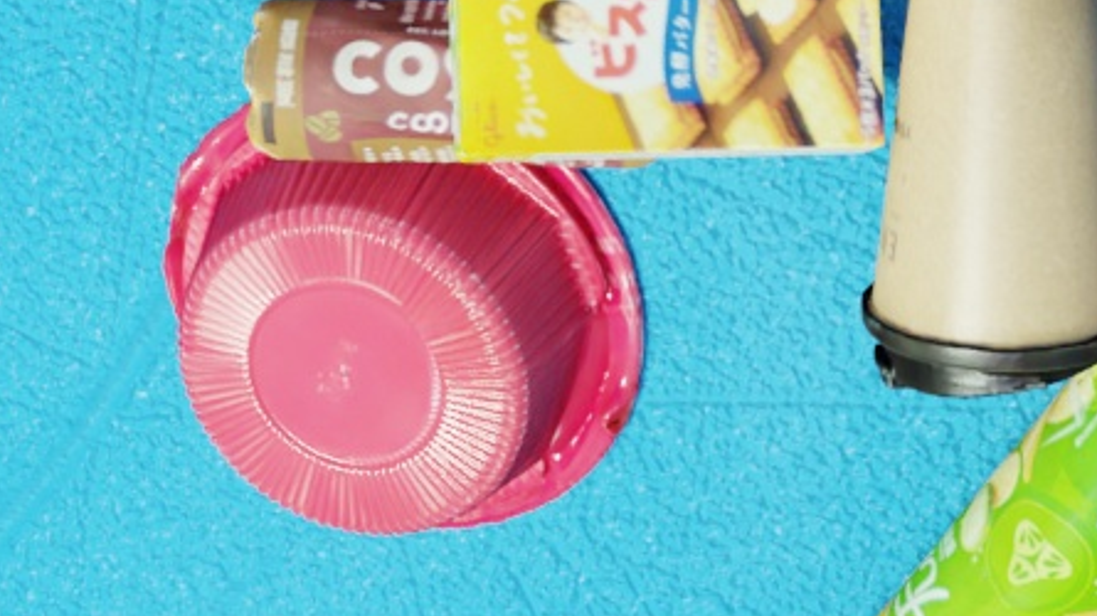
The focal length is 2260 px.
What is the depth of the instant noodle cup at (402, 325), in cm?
83.7
